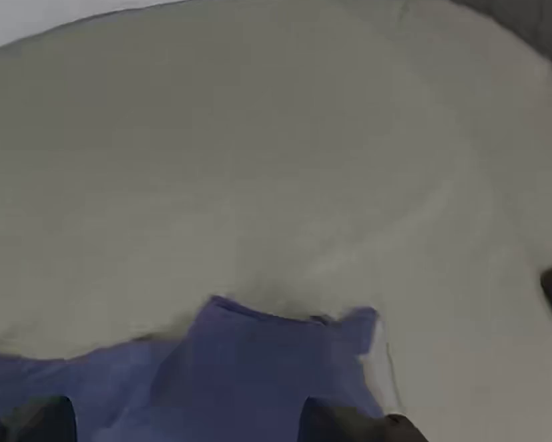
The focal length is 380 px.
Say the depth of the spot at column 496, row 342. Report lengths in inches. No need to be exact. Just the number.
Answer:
11
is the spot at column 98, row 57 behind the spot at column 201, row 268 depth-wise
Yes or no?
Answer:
Yes
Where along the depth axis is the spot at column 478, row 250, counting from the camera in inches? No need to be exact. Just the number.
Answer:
13
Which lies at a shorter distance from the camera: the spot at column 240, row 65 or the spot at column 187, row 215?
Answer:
spot at column 187, row 215
